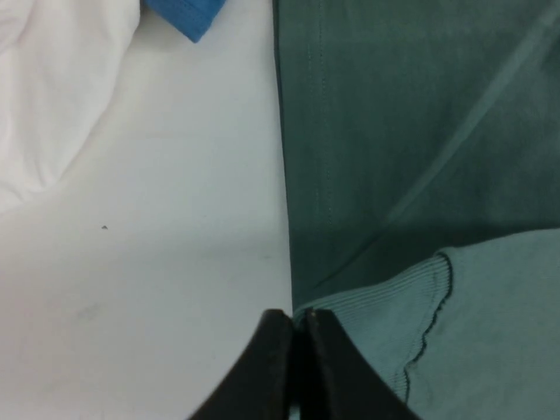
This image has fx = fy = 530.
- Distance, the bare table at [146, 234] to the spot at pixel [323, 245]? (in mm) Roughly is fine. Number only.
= 98
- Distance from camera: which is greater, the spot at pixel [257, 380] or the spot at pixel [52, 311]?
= spot at pixel [52, 311]
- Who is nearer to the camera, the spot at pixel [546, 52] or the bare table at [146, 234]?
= spot at pixel [546, 52]
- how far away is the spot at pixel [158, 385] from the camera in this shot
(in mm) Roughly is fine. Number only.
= 283
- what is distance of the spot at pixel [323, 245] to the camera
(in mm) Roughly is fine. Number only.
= 261
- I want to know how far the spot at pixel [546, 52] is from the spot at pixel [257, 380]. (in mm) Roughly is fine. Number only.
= 218
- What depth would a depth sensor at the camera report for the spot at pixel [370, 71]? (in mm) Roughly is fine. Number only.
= 256
